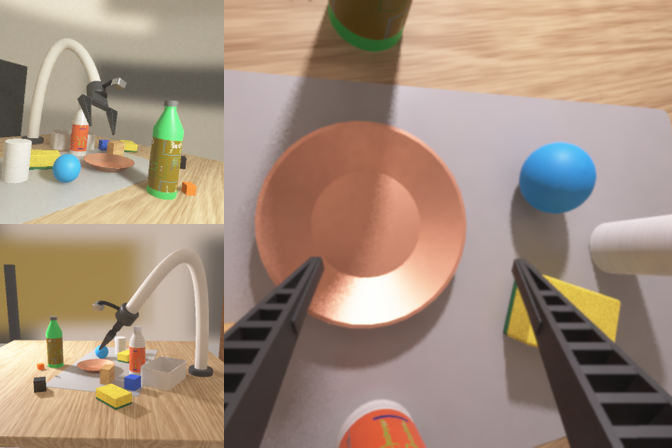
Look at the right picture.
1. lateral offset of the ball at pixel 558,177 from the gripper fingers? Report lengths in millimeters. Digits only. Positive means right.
110
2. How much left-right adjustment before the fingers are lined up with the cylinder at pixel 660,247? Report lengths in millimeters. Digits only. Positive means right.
194
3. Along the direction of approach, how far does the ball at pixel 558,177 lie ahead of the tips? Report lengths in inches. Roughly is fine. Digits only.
4
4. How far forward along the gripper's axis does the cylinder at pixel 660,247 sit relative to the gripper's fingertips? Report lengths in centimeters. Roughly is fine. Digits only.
8
